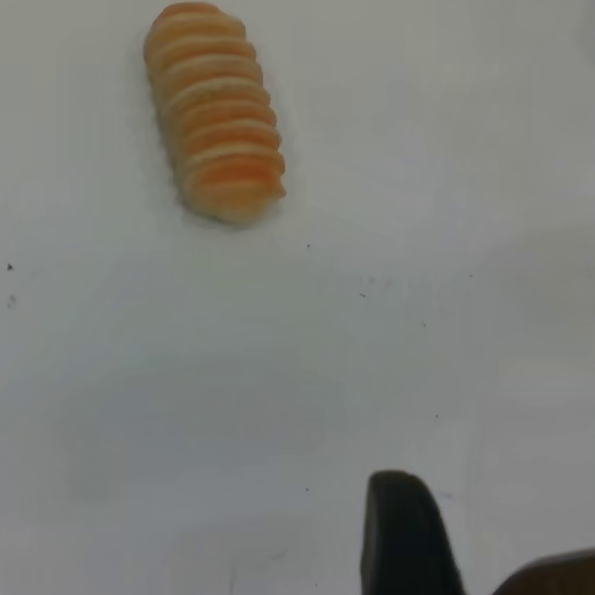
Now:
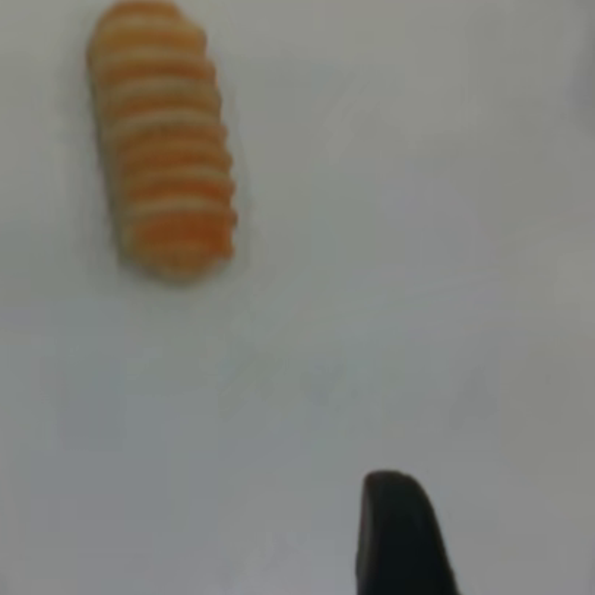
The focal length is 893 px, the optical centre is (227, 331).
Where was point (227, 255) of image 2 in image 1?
[279, 194]
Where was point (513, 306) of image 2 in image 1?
[542, 220]
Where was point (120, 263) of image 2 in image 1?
[187, 221]
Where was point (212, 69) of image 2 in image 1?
[252, 49]
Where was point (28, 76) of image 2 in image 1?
[97, 88]
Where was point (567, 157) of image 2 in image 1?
[576, 98]
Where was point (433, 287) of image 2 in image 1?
[466, 212]
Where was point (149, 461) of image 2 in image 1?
[228, 372]
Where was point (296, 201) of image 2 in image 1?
[334, 158]
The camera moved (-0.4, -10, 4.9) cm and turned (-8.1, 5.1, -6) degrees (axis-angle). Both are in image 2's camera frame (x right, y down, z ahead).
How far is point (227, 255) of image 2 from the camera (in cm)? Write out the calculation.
Same point in image 1: (279, 194)
Lens distortion: small
Corrected for the turn = (279, 194) rotated by (8.1, -5.1, 6) degrees = (221, 64)
Parallax in y = 64 - 255 = -191 px
Pixels from centre = 64 - 331 = -267 px
Depth = (focal length * move down - pixels from centre * move ahead) / parallax = (893 * (-10) - (-267) * 4.9) / (-191) = (-8930 - (-1308.3)) / (-191) = -7621.7 / (-191) = 39.9 cm
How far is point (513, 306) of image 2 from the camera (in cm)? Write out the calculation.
Same point in image 1: (542, 220)
Lens distortion: small
Corrected for the turn = (542, 220) rotated by (8.1, -5.1, 6) degrees = (478, 124)
Parallax in y = 124 - 306 = -182 px
Pixels from centre = 124 - 331 = -207 px
Depth = (focal length * move down - pixels from centre * move ahead) / parallax = (893 * (-10) - (-207) * 4.9) / (-182) = (-8930 - (-1014.3)) / (-182) = -7915.7 / (-182) = 43.5 cm
